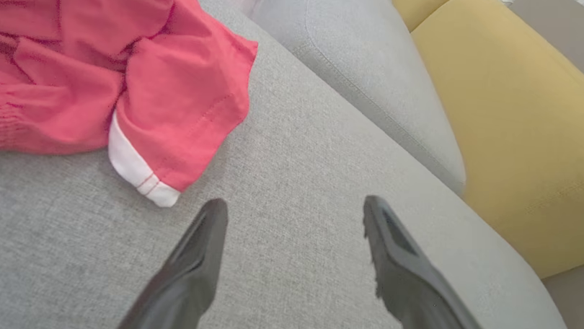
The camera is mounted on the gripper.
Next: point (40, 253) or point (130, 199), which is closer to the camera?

Point (40, 253)

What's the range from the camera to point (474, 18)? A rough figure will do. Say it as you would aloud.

Fifty-two inches

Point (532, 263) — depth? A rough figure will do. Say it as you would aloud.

Thirty-four inches

